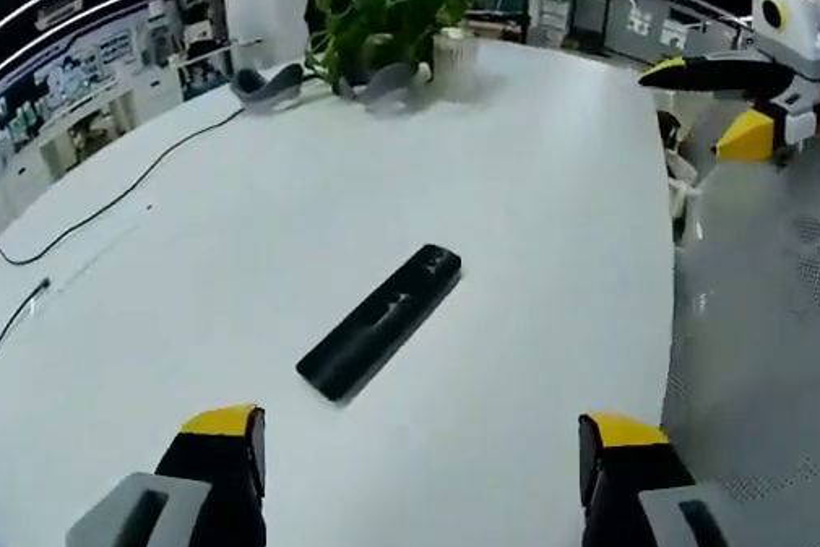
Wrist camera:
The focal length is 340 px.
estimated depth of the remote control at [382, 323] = 23.0 centimetres
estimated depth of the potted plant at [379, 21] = 52.7 centimetres
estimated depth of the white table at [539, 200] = 36.3 centimetres
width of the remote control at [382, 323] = 4.2 centimetres
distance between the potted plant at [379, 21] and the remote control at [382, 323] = 55.3 centimetres
